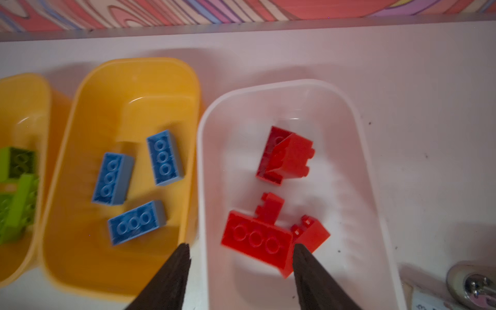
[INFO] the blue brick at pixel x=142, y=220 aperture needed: 0.03 meters
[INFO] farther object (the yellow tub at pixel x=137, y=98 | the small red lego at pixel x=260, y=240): the yellow tub
